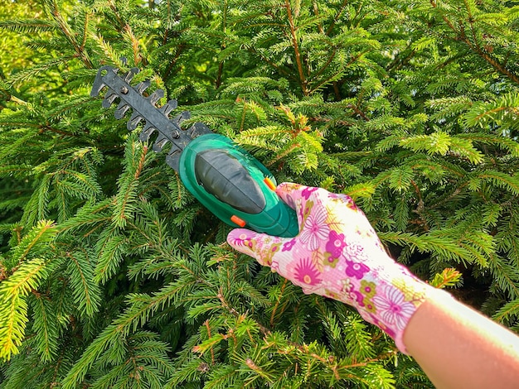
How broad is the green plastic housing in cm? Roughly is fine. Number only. 7
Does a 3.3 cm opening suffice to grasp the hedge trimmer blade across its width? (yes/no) no
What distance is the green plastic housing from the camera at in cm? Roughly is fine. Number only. 46
